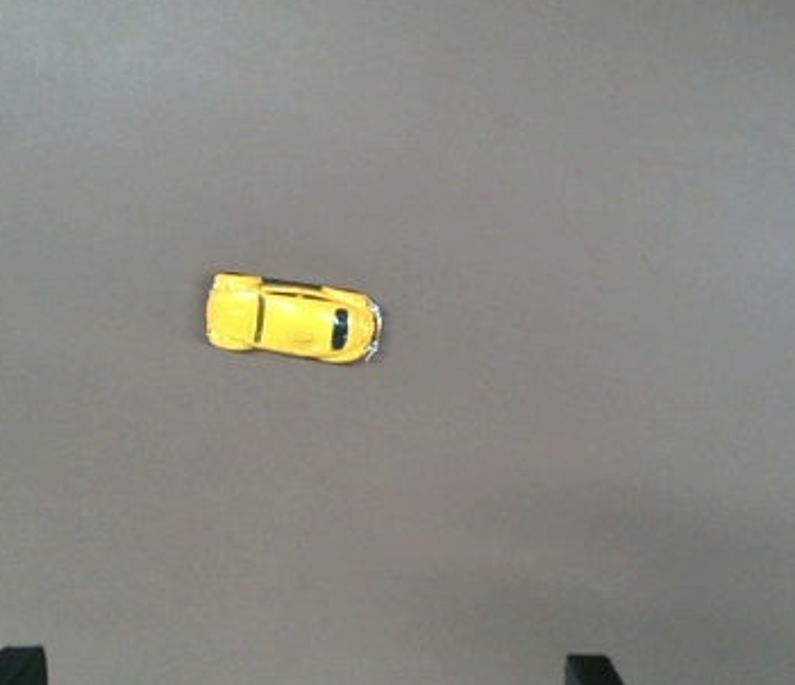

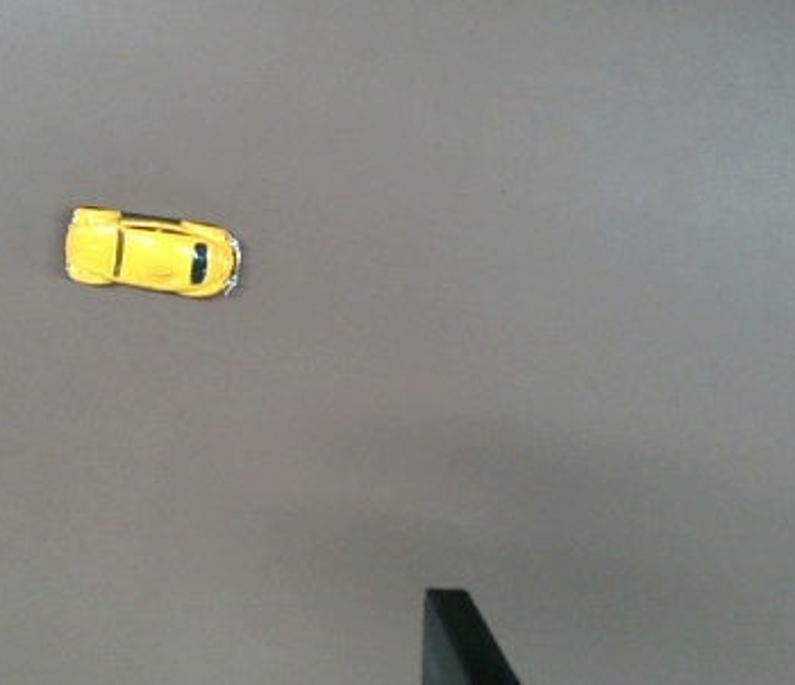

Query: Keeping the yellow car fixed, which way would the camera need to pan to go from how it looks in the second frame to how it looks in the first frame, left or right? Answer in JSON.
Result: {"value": "left"}
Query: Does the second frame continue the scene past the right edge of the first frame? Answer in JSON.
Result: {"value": "yes"}
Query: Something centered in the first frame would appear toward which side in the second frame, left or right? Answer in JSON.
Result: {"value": "left"}
